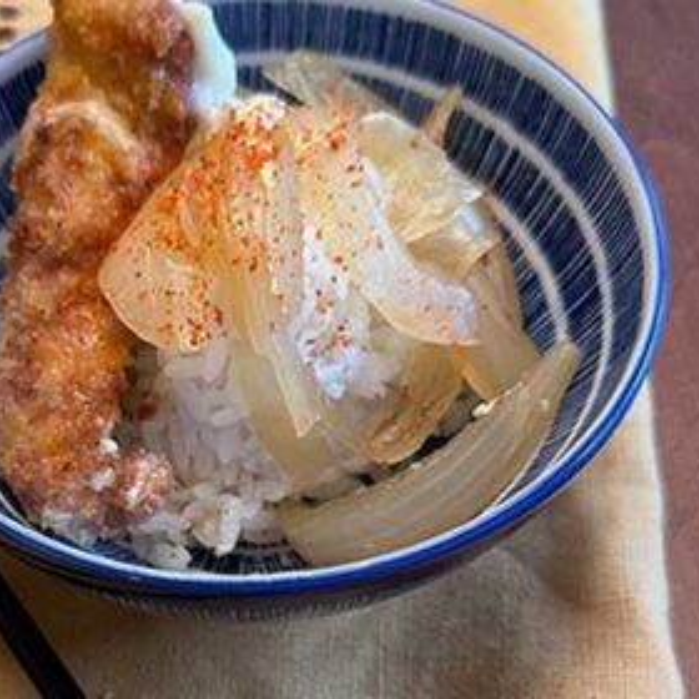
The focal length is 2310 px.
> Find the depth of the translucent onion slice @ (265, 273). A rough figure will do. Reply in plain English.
Looks like 41 centimetres.
